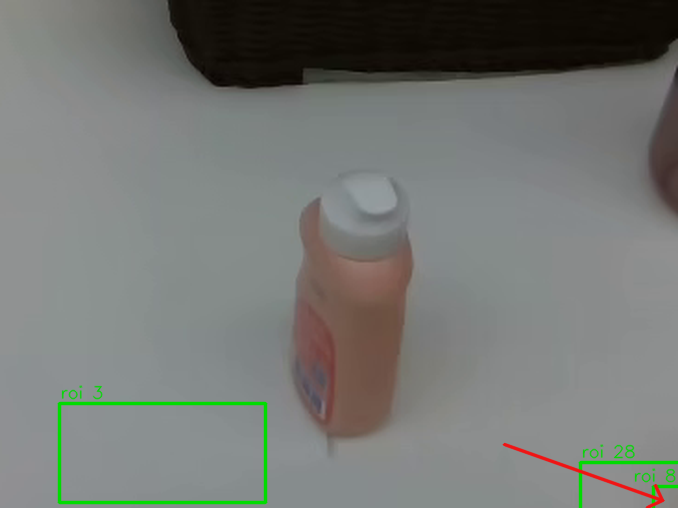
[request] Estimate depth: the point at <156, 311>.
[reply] About 45.1 centimeters
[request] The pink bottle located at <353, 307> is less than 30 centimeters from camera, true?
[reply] No
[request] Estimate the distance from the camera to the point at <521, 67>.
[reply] About 54.2 centimeters
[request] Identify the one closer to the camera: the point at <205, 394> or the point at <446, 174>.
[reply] The point at <205, 394>
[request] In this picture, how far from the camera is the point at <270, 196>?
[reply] About 49.2 centimeters
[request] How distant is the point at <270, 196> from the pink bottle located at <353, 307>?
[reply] About 14.5 centimeters
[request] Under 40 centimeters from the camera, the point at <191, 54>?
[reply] No
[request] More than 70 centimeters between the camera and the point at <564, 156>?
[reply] No
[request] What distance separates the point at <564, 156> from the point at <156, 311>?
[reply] About 19.7 centimeters
